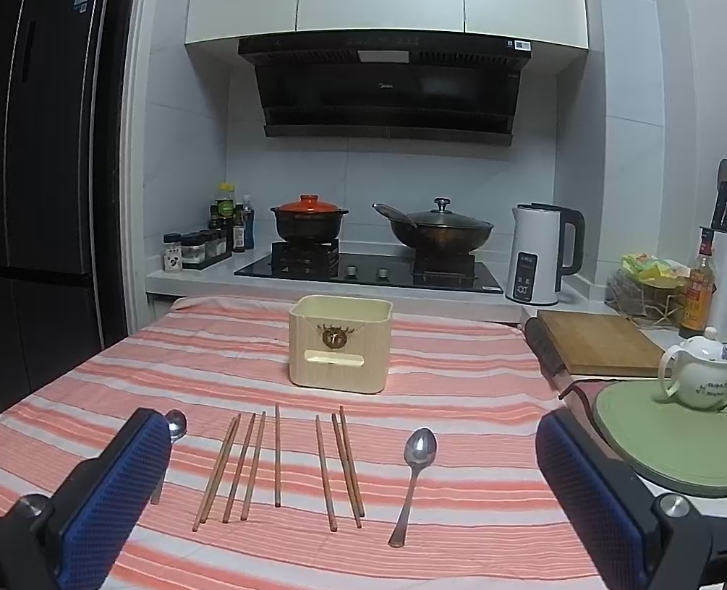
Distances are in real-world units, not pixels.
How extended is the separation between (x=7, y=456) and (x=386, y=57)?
4.494 ft

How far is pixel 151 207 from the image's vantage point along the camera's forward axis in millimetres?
1171

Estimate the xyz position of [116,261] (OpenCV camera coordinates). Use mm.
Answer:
(-683, -89, 1096)

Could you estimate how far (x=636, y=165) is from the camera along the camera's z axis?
100.2 cm

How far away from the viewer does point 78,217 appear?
110.1 centimetres

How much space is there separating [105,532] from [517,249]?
3.568ft

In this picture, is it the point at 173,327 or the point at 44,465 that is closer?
the point at 44,465

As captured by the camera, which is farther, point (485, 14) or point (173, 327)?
point (485, 14)

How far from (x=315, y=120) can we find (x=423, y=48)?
48.7cm

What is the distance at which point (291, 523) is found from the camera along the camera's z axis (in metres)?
0.413

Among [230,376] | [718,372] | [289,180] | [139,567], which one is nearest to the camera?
[139,567]

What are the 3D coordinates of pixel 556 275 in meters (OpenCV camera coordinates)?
(0.480, -0.045, 1.031)

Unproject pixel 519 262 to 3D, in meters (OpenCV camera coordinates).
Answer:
(0.386, -0.077, 1.050)

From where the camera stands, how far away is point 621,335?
77.4 cm

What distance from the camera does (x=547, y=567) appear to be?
344 millimetres

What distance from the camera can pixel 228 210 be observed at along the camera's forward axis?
1.547 m

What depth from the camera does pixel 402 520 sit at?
42.8 centimetres

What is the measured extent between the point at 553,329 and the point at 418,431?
1.322 ft

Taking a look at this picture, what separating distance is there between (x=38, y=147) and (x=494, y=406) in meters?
1.447

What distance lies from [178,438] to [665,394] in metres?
0.696

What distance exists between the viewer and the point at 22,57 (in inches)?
39.69

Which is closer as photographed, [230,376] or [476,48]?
[230,376]

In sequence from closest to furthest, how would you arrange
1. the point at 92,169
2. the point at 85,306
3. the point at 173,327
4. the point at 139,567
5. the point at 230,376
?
1. the point at 139,567
2. the point at 230,376
3. the point at 173,327
4. the point at 92,169
5. the point at 85,306
